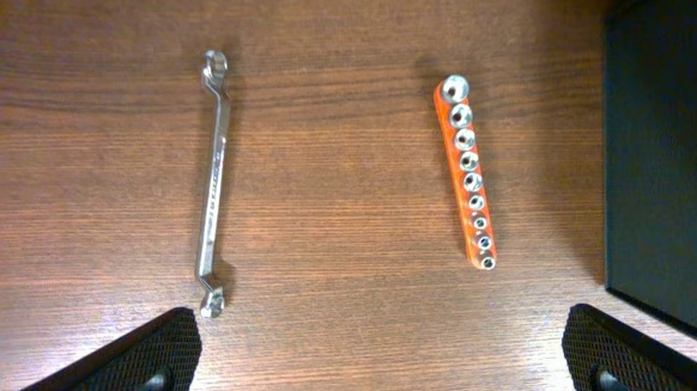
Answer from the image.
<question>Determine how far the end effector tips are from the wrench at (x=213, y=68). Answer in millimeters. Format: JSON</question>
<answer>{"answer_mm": 201}</answer>
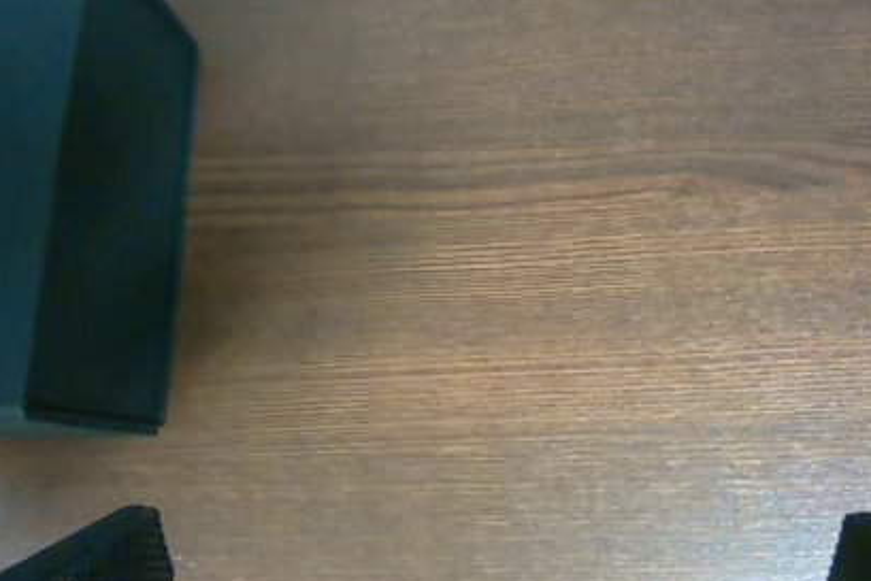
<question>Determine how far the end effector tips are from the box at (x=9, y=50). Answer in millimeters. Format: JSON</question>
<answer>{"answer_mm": 254}</answer>
